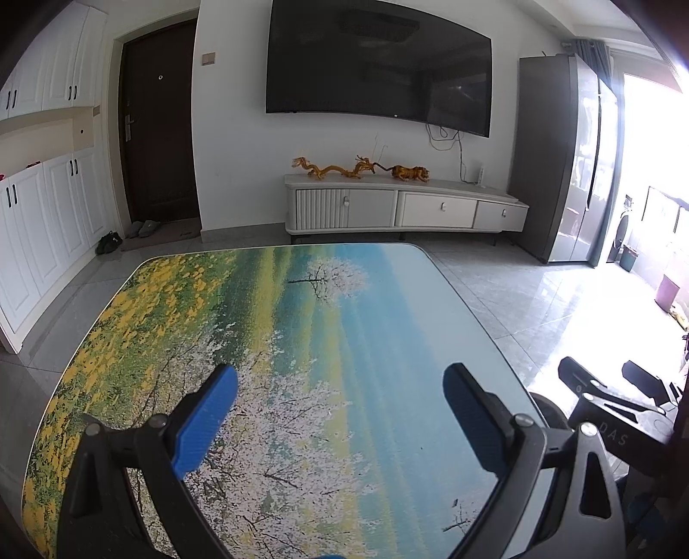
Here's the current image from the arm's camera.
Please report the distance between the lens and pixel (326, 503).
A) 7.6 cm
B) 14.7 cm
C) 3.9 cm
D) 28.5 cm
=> B
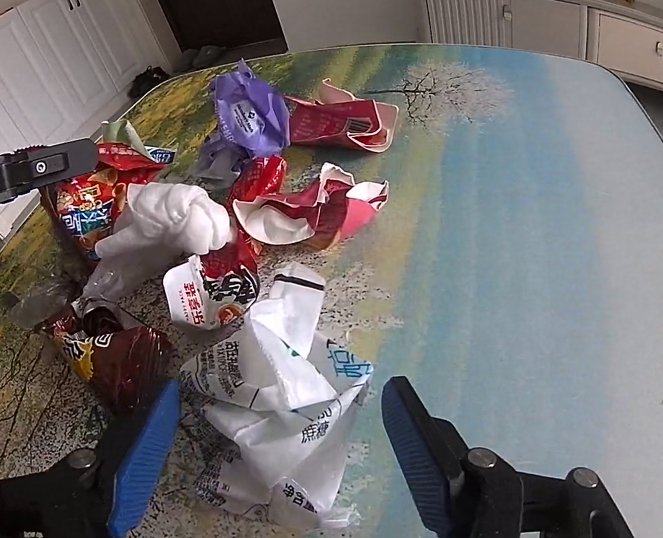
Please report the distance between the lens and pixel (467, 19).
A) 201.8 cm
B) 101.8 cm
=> B
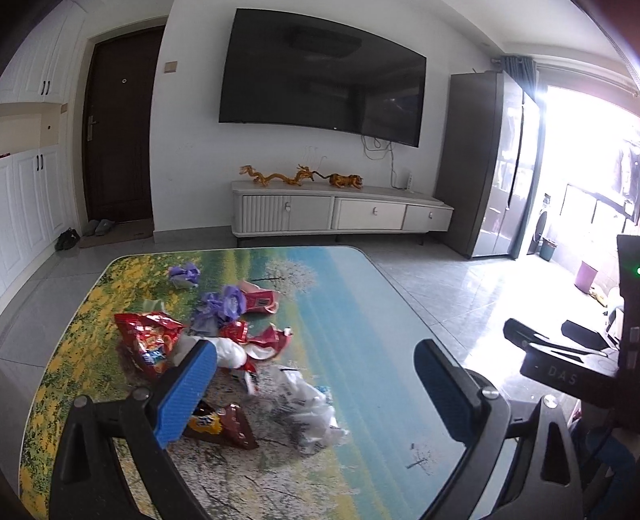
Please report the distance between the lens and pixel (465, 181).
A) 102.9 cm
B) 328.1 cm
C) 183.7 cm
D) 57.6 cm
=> C
